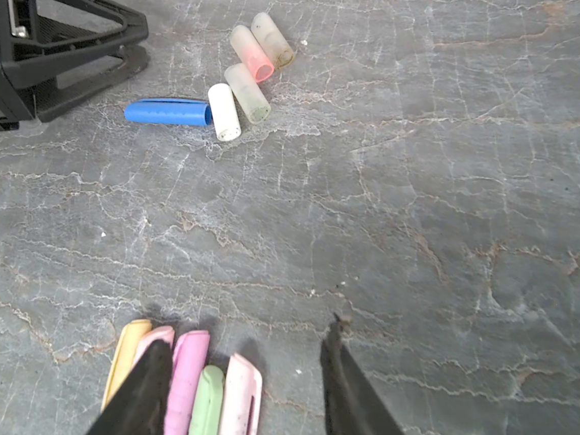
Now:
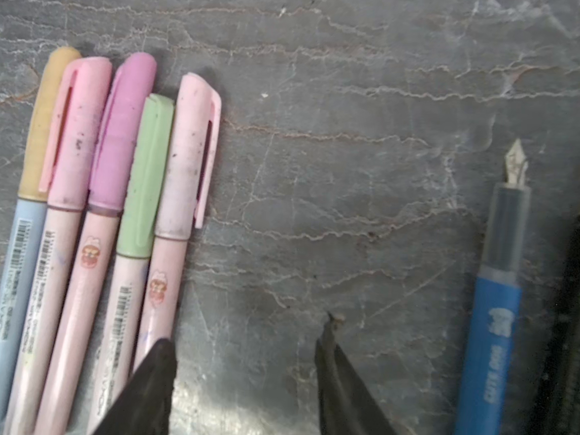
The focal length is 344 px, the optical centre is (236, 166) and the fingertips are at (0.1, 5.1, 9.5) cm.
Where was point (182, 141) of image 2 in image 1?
[229, 425]
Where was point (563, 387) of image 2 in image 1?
out of view
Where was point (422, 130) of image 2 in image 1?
[441, 425]
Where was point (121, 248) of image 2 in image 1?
out of view
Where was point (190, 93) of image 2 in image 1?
[237, 378]
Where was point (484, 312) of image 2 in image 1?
out of view
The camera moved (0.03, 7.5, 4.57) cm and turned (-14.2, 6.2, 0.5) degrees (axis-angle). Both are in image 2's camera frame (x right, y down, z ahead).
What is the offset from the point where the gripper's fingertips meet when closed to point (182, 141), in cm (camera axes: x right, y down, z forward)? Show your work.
In image 1: (229, 425)
Lens distortion: small, but non-square pixels can throw off triangulation
Depth by eye ~ 12.8 cm
Right of the camera = (x - centre x) * depth / focal length = (182 - 236) * 12.8 / 344 = -2.0 cm
Down from the camera = (y - centre y) * depth / focal length = (141 - 166) * 12.8 / 344 = -0.9 cm
Offset = (right, down, depth) - fingertips = (-2.0, -0.9, 12.8) - (0.1, 5.1, 9.5) = (-2.1, -6.0, 3.3) cm
Between the fingers? no
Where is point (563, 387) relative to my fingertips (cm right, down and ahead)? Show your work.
In image 1: out of view, so can't triangulate
Depth by eye ~ 10.3 cm
Right of the camera ~ 9.8 cm
Down from the camera ~ 6.2 cm
Offset = (right, down, depth) - fingertips = (9.8, 6.2, 10.3) - (0.1, 5.1, 9.5) = (9.7, 1.1, 0.8) cm
Between the fingers? no
